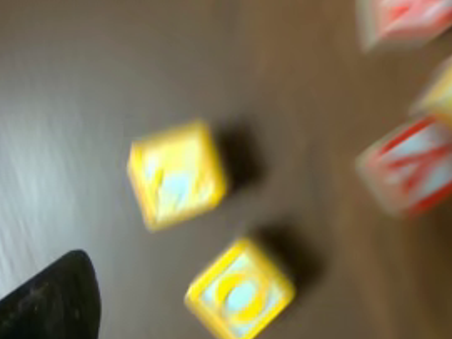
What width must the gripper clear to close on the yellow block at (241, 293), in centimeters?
3 centimetres
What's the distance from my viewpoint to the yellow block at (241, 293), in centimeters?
20 centimetres
